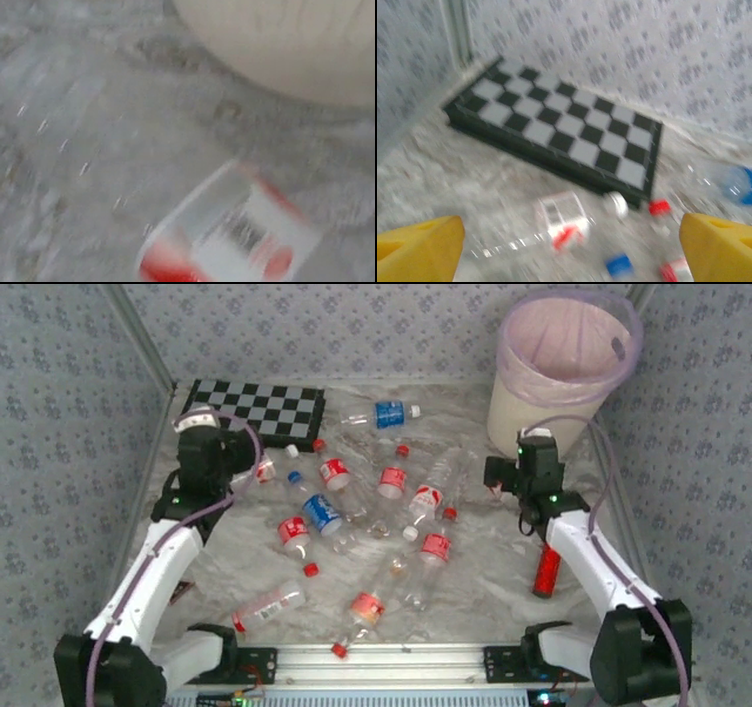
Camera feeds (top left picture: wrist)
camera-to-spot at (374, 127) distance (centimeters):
28
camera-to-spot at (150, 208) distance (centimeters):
27
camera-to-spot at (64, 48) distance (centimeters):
31
